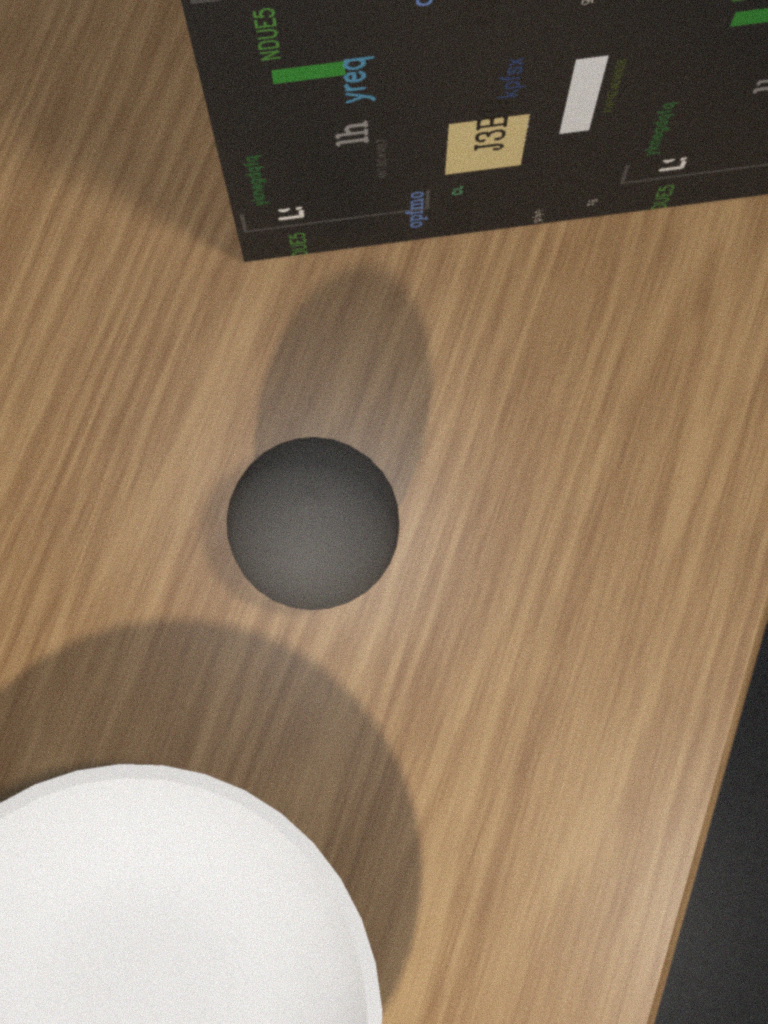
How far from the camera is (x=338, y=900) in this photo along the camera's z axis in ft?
0.974

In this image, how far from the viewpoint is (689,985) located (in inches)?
44.50

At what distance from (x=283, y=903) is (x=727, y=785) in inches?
36.32

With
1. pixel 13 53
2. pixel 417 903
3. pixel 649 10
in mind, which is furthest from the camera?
pixel 13 53

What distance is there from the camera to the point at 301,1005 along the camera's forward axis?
12.18 inches

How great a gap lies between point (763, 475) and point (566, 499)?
49 millimetres

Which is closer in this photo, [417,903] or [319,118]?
[319,118]

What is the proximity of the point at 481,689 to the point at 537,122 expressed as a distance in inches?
5.16

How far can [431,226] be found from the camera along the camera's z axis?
35.6cm

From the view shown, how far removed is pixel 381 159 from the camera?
319mm

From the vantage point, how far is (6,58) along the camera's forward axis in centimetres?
37.7

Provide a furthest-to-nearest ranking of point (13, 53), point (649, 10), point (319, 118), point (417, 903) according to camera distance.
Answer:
point (13, 53) > point (417, 903) > point (319, 118) > point (649, 10)

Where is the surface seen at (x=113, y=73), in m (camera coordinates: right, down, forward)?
(-0.072, -0.117, 0.376)

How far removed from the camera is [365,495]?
0.310 metres

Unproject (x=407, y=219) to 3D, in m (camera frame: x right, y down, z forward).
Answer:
(0.006, -0.073, 0.350)

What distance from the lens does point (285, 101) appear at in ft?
0.952

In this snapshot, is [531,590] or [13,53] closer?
[531,590]

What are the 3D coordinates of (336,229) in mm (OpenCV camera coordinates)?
(-12, -70, 350)

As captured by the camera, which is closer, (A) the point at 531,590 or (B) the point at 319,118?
(B) the point at 319,118

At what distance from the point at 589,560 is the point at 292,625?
2.90 inches

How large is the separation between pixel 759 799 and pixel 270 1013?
927mm

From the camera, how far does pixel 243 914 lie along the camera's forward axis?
31.7cm
